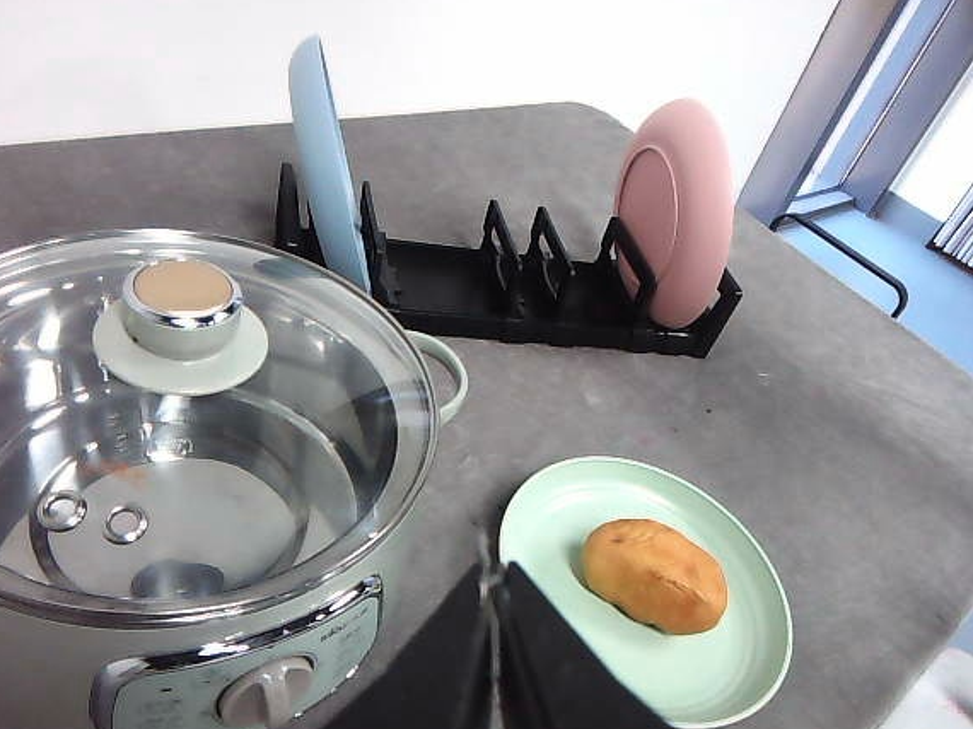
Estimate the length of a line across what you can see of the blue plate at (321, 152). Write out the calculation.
Actual size ≈ 3.3 cm
Edges: (300, 173), (347, 163)
Size in pixels = √((347 - 300)² + (173 - 163)²) = 48 px
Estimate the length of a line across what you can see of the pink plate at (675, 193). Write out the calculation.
Actual size ≈ 19.2 cm
Edges: (666, 105), (682, 327)
Size in pixels = √((682 - 666)² + (327 - 105)²) = 223 px
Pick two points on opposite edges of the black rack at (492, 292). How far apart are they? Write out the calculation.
Actual size ≈ 11.3 cm
Edges: (537, 341), (554, 226)
Size in pixels = √((554 - 537)² + (341 - 226)²) = 116 px
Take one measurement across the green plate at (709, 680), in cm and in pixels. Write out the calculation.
Actual size ≈ 20.5 cm
Edges: (549, 467), (771, 696)
Size in pixels = √((771 - 549)² + (696 - 467)²) = 319 px
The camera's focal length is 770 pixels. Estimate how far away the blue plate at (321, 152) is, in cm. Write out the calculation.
Distance from the camera = focal length × actual size / size in pixels = 770 × 3.3 / 48 = 52.9 cm
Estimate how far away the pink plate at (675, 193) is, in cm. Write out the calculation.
Distance from the camera = focal length × actual size / size in pixels = 770 × 19.2 / 223 = 66.3 cm
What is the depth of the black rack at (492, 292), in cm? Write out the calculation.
Distance from the camera = focal length × actual size / size in pixels = 770 × 11.3 / 116 = 75.0 cm
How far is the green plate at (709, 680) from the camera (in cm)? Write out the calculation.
Distance from the camera = focal length × actual size / size in pixels = 770 × 20.5 / 319 = 49.5 cm
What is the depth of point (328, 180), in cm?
52.9
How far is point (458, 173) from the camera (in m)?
0.91
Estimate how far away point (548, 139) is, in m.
1.06
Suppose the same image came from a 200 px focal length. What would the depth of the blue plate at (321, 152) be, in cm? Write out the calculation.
Distance from the camera = focal length × actual size / size in pixels = 200 × 3.3 / 48 = 13.8 cm
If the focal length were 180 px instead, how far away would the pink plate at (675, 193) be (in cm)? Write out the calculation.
Distance from the camera = focal length × actual size / size in pixels = 180 × 19.2 / 223 = 15.5 cm
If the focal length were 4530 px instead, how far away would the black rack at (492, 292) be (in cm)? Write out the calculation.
Distance from the camera = focal length × actual size / size in pixels = 4530 × 11.3 / 116 = 441.3 cm
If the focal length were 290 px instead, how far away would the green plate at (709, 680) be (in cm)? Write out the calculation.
Distance from the camera = focal length × actual size / size in pixels = 290 × 20.5 / 319 = 18.6 cm
